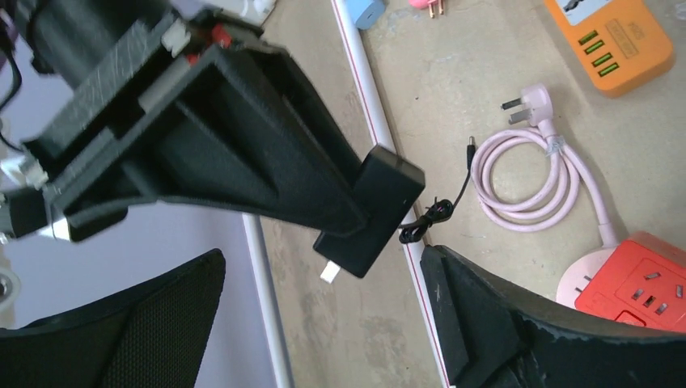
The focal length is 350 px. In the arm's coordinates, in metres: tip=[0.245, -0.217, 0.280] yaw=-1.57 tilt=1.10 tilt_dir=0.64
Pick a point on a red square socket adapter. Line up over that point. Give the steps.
Red square socket adapter: pixel (632, 294)
Spot straight below the gripper: (549, 216)
Error right in the image ~ 0.075 m
Error up in the image ~ -0.038 m
Image right, in the arm's axes = (cos(yaw), sin(yaw)) = (cos(-1.57), sin(-1.57)) = (0.001, -1.000)
Image up, in the arm's axes = (-sin(yaw), cos(yaw)) = (1.000, 0.001)
Move = error right * image right + error up * image up = 0.075 * (0.001, -1.000) + (-0.038) * (1.000, 0.001) = (-0.038, -0.075) m
Target = tip + move = (0.245, -0.217) + (-0.038, -0.075) = (0.207, -0.292) m
Distance to move = sqrt((-0.038)**2 + (-0.075)**2) = 0.084 m
Lined up to begin with (within 0.02 m)? 0.084 >= 0.02, so no
